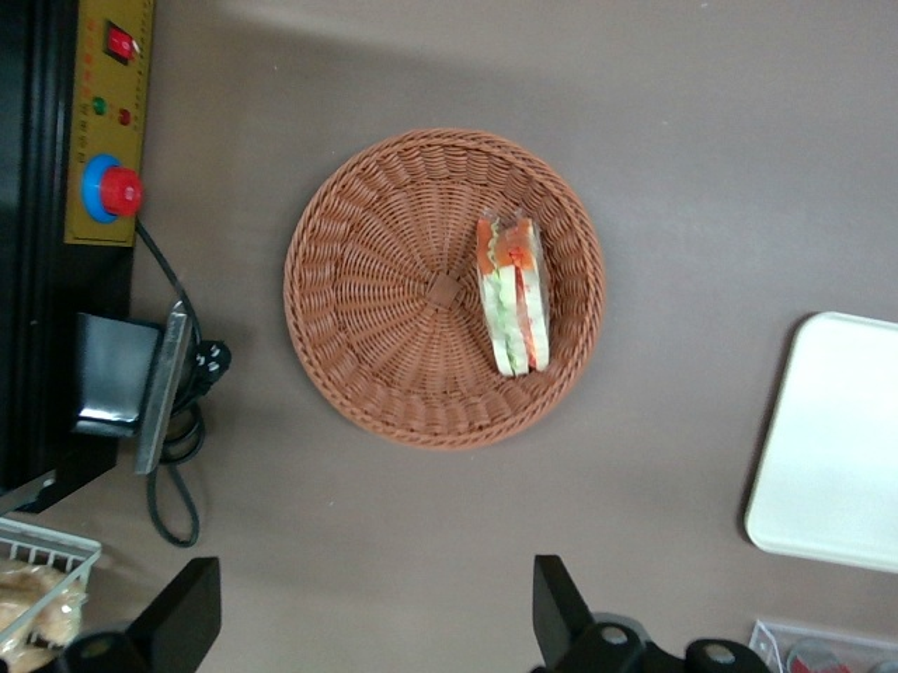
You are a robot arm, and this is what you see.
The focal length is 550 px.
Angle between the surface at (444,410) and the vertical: 37 degrees
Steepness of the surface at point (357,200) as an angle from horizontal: 59 degrees
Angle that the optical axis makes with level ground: 82 degrees
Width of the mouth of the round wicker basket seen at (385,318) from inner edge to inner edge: 27.4 centimeters
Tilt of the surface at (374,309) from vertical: 87 degrees
